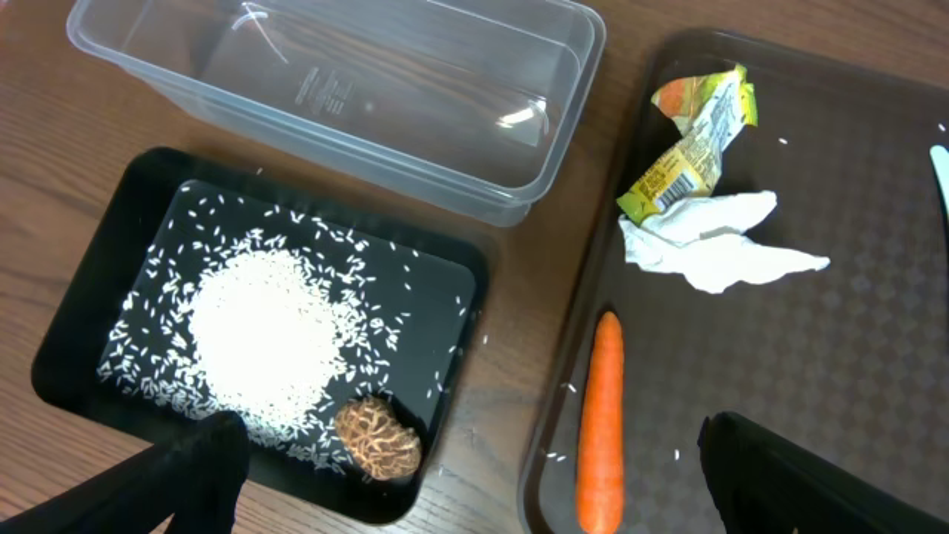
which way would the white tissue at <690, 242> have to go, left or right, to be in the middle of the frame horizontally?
left
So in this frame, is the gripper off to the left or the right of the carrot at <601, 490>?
left
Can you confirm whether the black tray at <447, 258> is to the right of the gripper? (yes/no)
no
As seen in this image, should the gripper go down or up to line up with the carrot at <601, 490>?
down
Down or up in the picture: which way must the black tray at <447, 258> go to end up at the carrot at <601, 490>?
down
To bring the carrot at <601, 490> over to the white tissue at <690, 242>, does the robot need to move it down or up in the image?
up
